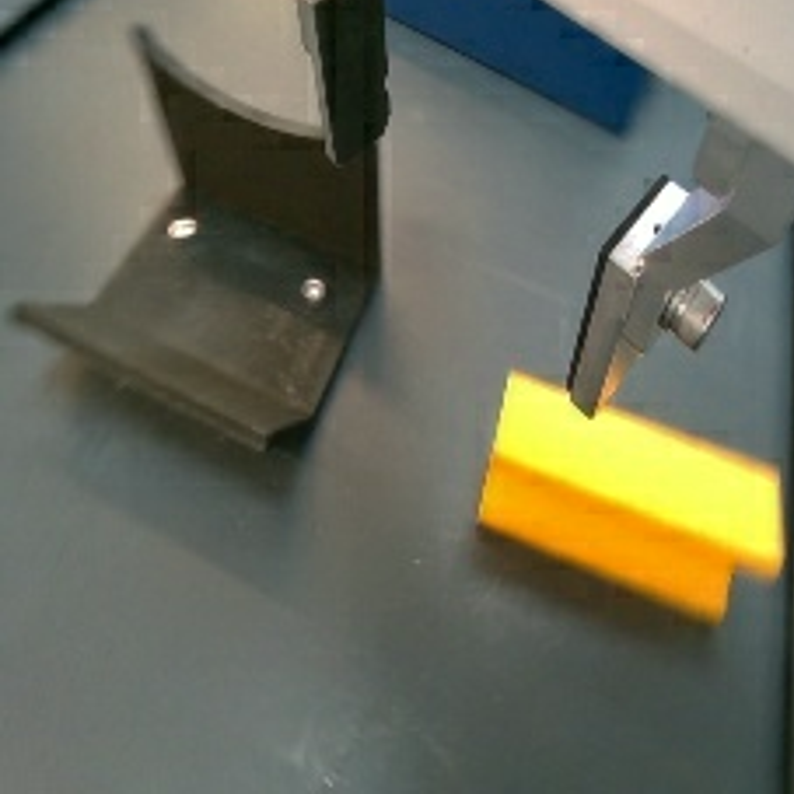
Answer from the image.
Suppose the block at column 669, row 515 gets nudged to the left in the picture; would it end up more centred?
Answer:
yes
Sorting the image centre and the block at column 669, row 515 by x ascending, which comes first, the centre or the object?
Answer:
the centre
